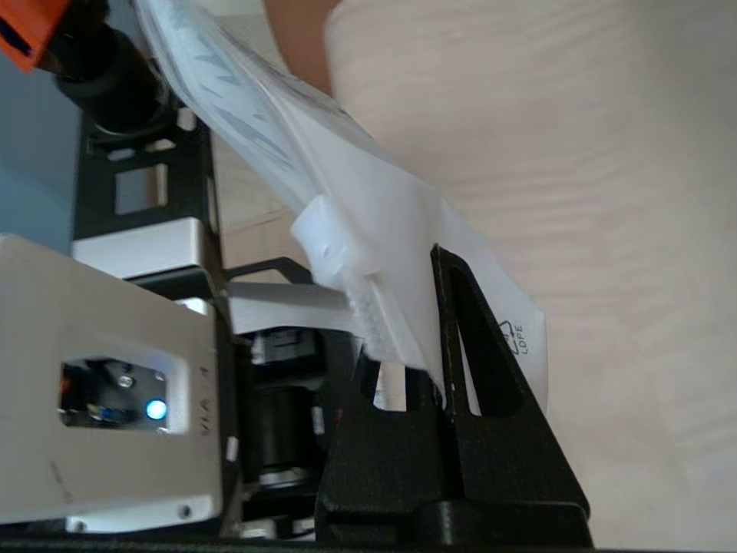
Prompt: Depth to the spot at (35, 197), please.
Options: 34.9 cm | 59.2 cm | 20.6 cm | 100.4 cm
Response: 100.4 cm

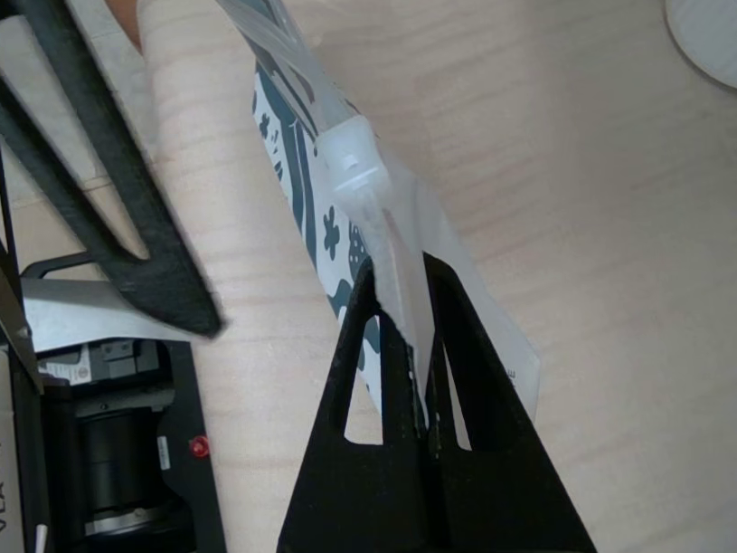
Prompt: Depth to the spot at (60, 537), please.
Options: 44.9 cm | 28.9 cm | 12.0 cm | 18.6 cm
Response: 44.9 cm

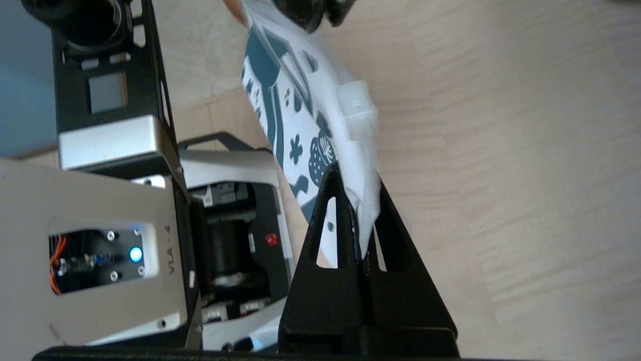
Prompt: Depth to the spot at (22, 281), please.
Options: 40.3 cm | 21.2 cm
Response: 21.2 cm

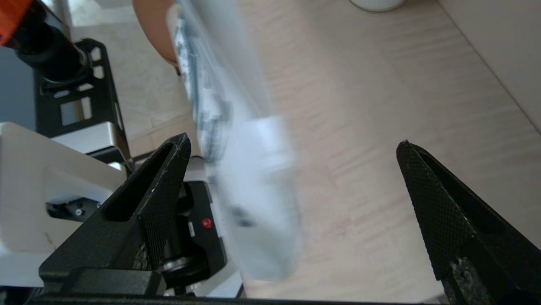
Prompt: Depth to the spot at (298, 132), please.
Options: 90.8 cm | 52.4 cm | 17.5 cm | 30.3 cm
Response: 30.3 cm

